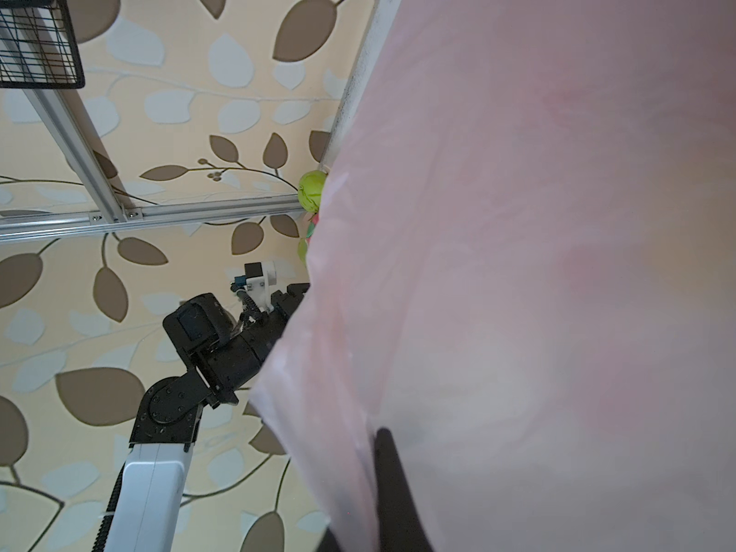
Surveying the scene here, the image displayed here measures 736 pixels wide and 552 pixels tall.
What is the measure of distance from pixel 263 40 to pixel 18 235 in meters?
0.593

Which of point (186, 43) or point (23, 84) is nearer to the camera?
point (23, 84)

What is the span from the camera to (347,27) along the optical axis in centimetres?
46.3

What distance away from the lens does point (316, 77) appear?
52.5 cm

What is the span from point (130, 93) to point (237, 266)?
37.8 cm

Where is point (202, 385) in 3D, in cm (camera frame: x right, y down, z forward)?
(-19.4, 12.0, 37.0)

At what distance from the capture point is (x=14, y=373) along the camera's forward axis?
0.550 meters

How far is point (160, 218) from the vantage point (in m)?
0.695

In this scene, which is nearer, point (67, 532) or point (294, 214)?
point (67, 532)

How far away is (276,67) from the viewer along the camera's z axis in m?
0.484

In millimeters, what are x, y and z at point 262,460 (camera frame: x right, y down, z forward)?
(-217, 355, 646)

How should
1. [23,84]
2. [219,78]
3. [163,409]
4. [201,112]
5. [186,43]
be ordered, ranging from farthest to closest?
1. [201,112]
2. [219,78]
3. [186,43]
4. [163,409]
5. [23,84]

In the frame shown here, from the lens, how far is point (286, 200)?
0.819 meters

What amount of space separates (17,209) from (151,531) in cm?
61.0

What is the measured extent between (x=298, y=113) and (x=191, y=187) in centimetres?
28.7

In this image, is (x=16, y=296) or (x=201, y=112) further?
(x=16, y=296)

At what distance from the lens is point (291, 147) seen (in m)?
0.661

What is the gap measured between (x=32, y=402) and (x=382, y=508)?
77.3 cm

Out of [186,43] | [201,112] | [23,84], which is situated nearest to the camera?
[23,84]

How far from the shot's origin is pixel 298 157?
0.697 m

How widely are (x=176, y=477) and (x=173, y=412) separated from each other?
61mm

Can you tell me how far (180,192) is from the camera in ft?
2.198

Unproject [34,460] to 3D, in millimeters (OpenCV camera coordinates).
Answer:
(-550, 284, 527)
